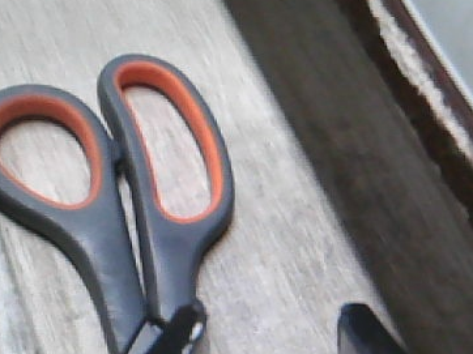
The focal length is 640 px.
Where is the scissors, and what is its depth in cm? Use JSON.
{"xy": [110, 182], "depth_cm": 19.3}
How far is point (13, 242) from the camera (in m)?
0.183
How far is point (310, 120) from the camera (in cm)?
24.8
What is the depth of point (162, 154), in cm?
21.6
